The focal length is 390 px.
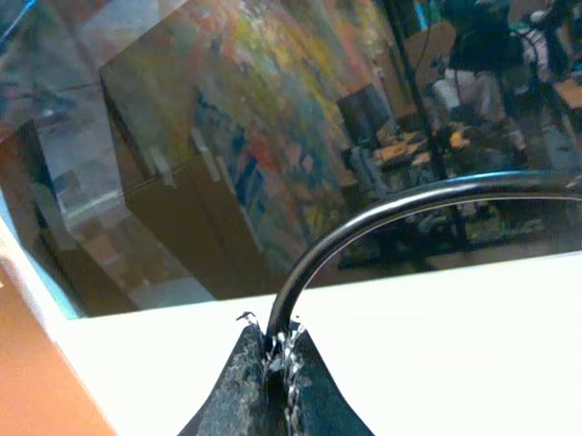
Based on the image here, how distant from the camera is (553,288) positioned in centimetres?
42.7

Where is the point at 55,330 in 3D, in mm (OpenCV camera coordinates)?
(-583, 277, 933)

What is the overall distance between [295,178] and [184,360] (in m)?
0.425

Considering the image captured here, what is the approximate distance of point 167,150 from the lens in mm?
711

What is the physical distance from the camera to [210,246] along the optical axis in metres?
0.755

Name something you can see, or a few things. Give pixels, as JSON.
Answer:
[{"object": "black cable", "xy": [369, 218]}]

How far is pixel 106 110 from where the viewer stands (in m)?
0.738

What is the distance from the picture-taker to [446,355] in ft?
1.668

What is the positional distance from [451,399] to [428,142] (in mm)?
339

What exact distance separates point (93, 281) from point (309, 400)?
103.7 centimetres

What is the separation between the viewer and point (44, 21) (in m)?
0.717

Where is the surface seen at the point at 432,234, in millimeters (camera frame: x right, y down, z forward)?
(190, 22, 543)

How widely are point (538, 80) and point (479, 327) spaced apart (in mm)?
286

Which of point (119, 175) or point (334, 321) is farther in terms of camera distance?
point (119, 175)

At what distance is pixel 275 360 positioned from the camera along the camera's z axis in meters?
0.081

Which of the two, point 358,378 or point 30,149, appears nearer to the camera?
point 358,378

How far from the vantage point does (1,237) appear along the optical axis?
88.2 centimetres

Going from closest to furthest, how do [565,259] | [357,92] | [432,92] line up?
1. [565,259]
2. [432,92]
3. [357,92]
